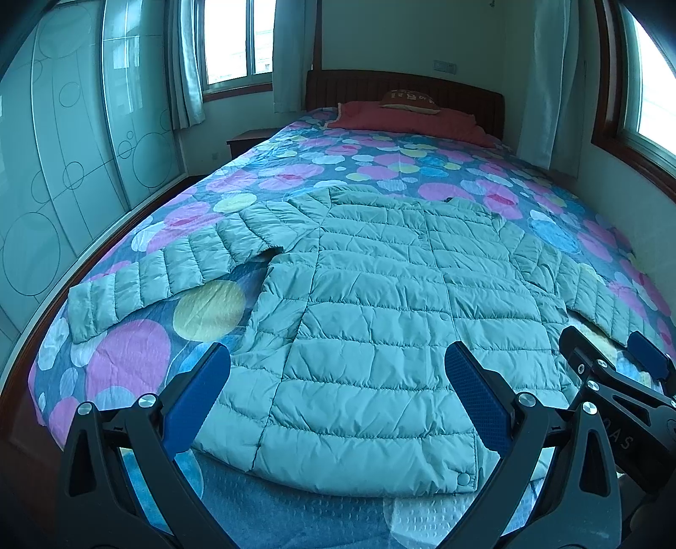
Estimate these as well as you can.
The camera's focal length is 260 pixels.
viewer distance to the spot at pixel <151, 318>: 11 inches
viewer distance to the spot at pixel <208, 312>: 12 inches
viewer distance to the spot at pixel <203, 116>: 69 inches
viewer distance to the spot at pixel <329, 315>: 11 inches
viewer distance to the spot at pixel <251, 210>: 18 inches
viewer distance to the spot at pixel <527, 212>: 22 inches
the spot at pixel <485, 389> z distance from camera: 3 inches
